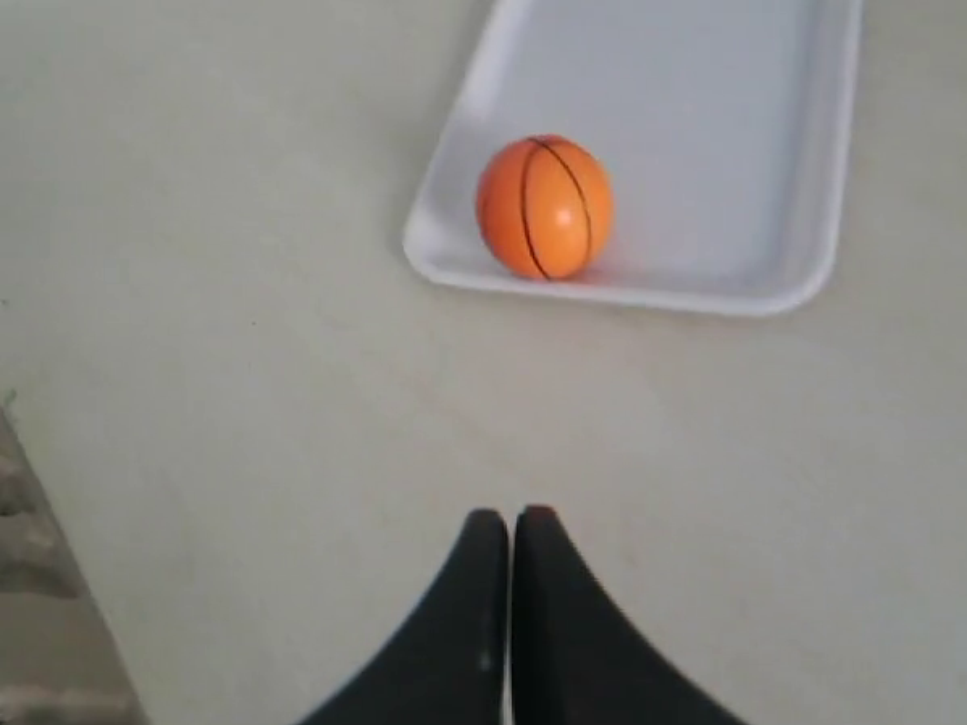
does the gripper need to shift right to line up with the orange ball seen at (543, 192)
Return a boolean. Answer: true
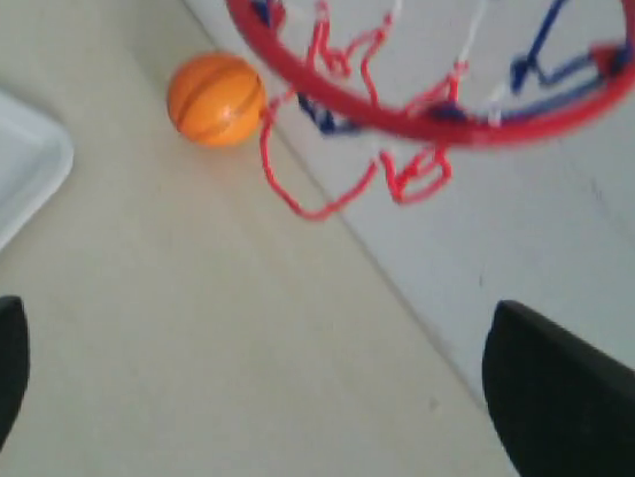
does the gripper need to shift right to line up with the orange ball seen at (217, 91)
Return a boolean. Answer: false
